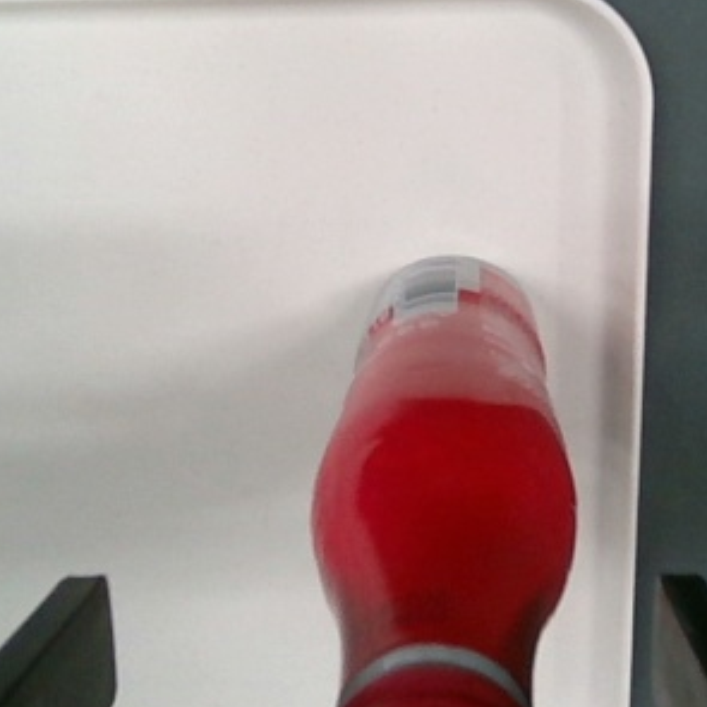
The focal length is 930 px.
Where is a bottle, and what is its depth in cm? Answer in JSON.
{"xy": [446, 497], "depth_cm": 14.8}
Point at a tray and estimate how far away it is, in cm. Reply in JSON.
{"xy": [20, 264], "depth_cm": 28.2}
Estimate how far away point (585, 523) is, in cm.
30.2
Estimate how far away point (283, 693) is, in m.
0.320
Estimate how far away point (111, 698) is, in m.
0.140
